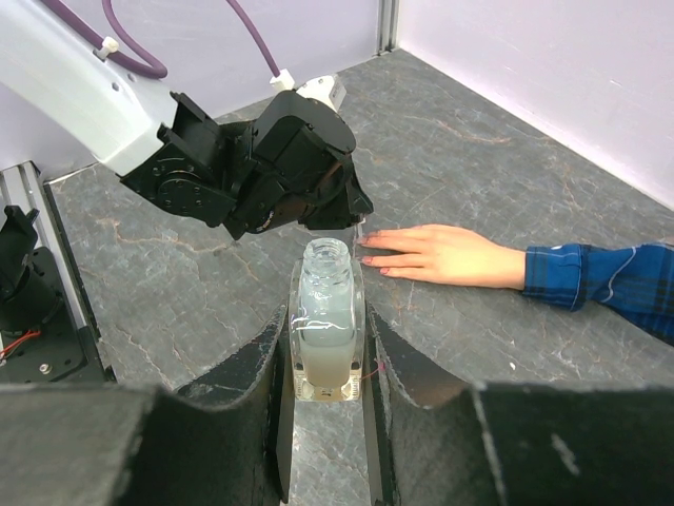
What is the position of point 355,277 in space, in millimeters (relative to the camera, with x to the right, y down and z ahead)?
(6, 7, 117)

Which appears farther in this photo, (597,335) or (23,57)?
(597,335)

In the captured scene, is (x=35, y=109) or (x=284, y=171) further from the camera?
(x=35, y=109)

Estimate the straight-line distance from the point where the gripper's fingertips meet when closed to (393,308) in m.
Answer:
0.334

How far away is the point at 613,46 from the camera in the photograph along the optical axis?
0.555m

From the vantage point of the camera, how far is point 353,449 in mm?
382

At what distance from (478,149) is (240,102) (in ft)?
1.513

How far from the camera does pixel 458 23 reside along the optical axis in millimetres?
741

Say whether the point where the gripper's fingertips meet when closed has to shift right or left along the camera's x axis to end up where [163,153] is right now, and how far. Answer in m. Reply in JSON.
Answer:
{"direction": "left", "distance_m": 0.118}

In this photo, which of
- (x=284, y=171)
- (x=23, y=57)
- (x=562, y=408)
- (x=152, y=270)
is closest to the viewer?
(x=562, y=408)

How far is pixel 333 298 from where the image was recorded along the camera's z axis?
0.112 meters

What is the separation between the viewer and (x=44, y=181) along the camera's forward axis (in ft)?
2.103

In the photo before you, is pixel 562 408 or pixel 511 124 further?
pixel 511 124

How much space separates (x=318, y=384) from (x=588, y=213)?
56.7 centimetres

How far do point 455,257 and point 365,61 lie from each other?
533 mm

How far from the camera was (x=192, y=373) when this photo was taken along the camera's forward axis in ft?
1.415

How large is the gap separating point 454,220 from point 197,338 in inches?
14.01

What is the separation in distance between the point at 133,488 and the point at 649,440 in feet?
0.135

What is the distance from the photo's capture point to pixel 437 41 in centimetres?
79.7

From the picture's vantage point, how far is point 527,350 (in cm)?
43.7

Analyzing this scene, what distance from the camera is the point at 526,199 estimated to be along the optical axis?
57.5cm

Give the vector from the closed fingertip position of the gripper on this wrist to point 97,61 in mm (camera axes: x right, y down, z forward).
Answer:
(-146, -140, 104)

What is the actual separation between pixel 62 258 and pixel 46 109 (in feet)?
1.088

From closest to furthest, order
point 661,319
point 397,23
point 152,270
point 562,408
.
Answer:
point 562,408
point 661,319
point 152,270
point 397,23

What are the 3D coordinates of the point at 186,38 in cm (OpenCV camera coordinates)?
(-24.4, -35.4, 67.2)

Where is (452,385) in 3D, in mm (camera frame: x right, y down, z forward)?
(24, 27, 84)

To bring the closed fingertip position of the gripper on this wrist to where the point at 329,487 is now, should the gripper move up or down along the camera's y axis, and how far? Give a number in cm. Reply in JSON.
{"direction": "down", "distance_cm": 18.7}
